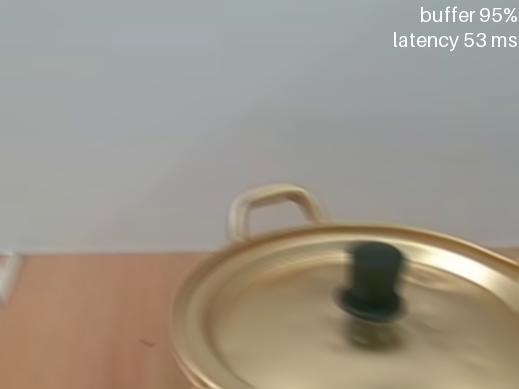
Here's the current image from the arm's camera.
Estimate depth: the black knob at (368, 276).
About 0.268 metres
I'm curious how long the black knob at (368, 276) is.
About 0.033 metres
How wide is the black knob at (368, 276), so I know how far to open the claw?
About 0.021 metres
